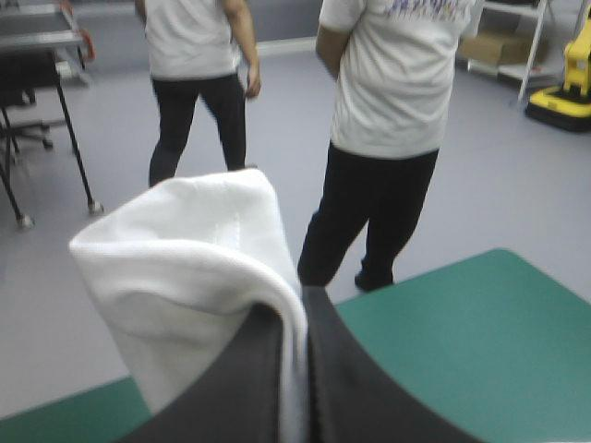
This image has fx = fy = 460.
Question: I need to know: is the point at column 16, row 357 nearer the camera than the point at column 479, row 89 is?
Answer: yep

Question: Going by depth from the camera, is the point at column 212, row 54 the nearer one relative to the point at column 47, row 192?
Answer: yep

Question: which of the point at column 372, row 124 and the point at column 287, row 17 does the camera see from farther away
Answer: the point at column 287, row 17

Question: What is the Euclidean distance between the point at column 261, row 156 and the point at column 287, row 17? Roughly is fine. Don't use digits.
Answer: two hundred ninety-seven centimetres

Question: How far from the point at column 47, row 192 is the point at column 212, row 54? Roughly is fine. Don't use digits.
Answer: one hundred fifty-three centimetres

